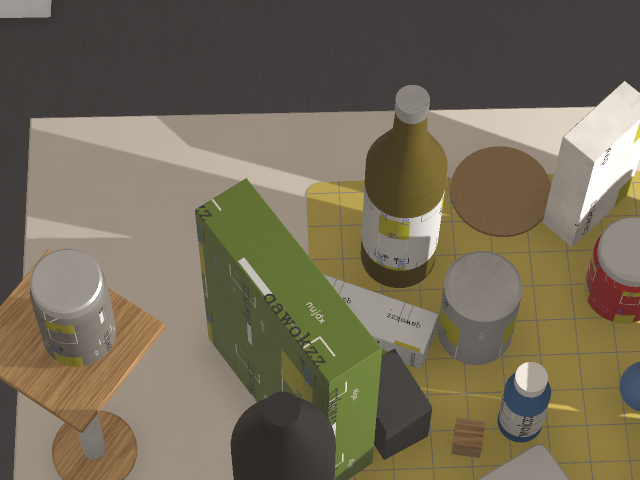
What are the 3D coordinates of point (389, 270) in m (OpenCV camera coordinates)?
(0.068, 0.030, 1.915)

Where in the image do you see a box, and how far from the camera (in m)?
(595, 165), 1.822 m

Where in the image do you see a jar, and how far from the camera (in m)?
(72, 307), 1.523 m

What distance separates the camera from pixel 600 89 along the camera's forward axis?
10.295 feet

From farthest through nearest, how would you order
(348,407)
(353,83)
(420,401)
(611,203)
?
(353,83), (611,203), (420,401), (348,407)

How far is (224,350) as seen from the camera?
1.887 metres

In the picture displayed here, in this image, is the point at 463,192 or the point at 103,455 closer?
the point at 103,455

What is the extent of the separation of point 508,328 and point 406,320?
0.101 metres

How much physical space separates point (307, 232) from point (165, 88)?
3.952 ft

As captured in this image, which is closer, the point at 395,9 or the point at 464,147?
the point at 464,147

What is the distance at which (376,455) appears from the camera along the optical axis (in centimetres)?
186.6

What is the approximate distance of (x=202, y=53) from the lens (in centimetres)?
316.4

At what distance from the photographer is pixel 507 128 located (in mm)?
2034

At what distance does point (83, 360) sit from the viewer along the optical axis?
1.600 metres

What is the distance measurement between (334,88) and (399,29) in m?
0.156

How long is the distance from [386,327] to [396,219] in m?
0.123

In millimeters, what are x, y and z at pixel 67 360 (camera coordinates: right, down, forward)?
(-208, 99, 1600)

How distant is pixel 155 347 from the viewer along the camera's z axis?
1917 mm

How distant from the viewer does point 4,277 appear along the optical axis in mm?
2977
